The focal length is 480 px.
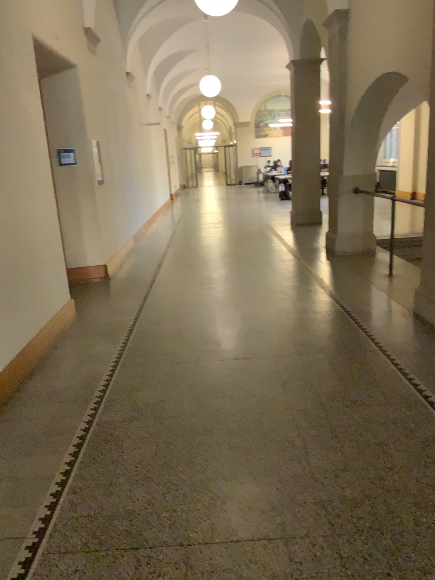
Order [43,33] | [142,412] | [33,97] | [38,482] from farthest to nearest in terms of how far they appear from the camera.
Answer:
[43,33], [33,97], [142,412], [38,482]

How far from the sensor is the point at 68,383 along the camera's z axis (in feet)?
11.4

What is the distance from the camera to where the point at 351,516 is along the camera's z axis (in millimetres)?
2053

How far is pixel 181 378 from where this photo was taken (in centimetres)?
346

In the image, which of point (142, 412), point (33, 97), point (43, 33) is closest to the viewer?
point (142, 412)

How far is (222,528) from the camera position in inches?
80.0

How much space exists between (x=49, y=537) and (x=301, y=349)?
2335mm

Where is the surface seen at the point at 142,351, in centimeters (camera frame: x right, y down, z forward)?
(-61, 56, 398)

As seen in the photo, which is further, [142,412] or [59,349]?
[59,349]

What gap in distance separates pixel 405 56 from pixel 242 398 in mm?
3688

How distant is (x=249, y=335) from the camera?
4195 millimetres

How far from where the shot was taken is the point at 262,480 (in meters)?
2.32

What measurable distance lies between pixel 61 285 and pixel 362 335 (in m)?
2.80

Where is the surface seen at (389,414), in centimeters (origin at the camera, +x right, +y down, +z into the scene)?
(102, 77, 282)

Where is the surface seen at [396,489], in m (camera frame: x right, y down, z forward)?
(0.82, 0.94, 2.20)

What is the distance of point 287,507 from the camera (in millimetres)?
2129

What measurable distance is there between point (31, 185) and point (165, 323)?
1.70 meters

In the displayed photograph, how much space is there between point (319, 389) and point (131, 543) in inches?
63.4

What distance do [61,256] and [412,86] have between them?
3816 mm

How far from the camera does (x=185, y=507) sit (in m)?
2.16

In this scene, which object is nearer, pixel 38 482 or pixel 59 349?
pixel 38 482

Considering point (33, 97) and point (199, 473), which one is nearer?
point (199, 473)

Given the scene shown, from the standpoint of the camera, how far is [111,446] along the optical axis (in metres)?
2.67
